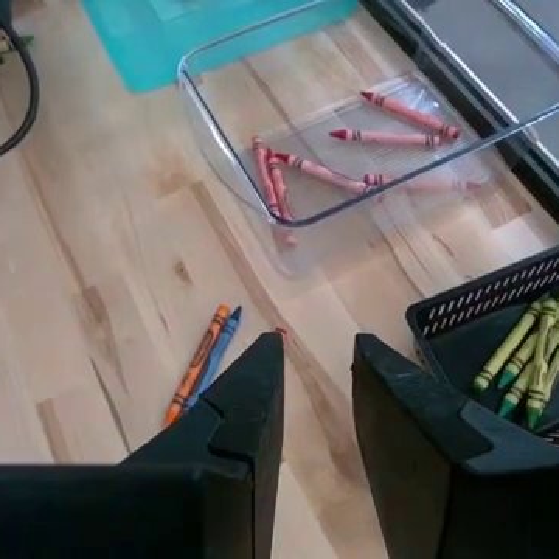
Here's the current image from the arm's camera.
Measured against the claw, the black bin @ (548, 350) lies right.
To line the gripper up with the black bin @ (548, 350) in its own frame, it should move 172mm to the right and 110mm down.
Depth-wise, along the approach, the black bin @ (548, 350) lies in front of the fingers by 204mm.
